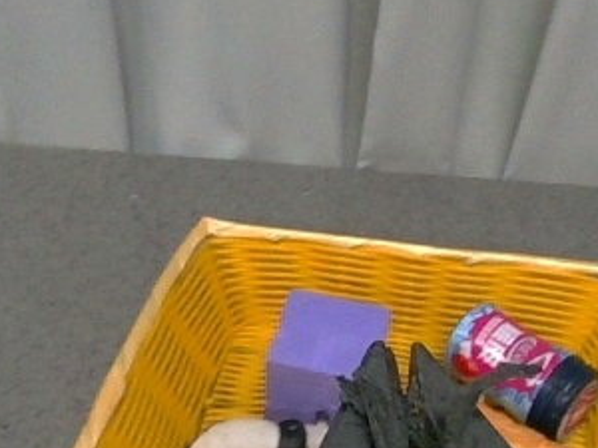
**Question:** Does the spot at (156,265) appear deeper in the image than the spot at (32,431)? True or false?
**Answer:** true

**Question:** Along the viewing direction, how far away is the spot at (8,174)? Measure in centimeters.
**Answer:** Roughly 67.0 centimeters.

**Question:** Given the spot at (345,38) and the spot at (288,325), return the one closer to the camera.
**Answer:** The spot at (288,325) sits closer.

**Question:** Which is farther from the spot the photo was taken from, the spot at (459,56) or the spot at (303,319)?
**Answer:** The spot at (459,56) is the farther one.

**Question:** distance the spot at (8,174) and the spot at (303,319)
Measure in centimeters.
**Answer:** Around 35.4 centimeters, point to point.

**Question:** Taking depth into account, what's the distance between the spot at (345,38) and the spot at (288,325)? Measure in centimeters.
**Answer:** Close to 28.5 centimeters.

